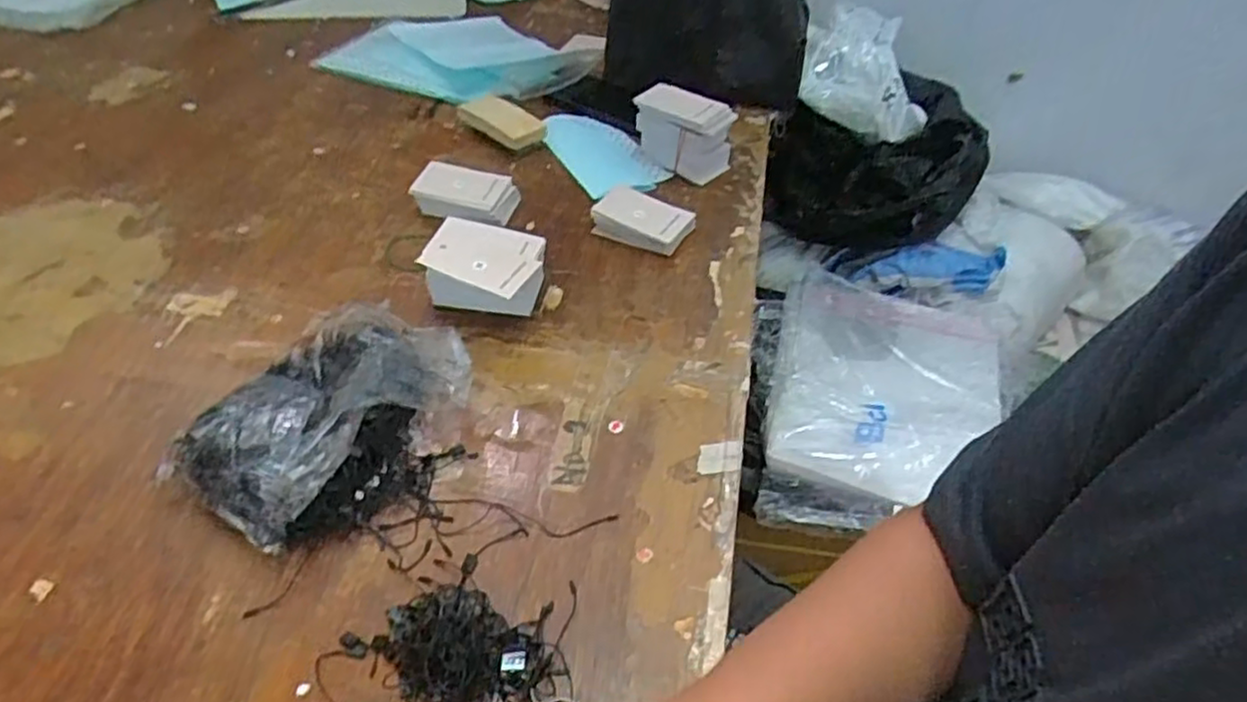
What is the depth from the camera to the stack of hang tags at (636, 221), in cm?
66.7
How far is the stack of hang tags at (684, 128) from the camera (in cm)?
74.2
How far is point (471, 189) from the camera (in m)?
0.665
